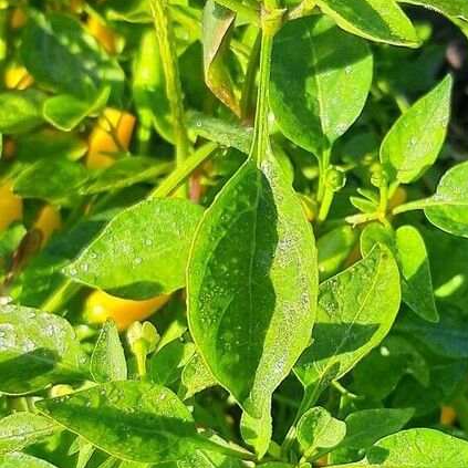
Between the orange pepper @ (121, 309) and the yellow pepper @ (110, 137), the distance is 7.7 cm.
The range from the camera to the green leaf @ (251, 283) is 39.2 cm.
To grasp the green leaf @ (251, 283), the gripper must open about 3.4 cm.
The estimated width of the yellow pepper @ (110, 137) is 1.4 cm.
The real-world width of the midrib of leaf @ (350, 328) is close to 0.1 cm.
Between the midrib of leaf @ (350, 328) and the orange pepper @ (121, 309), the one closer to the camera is the midrib of leaf.
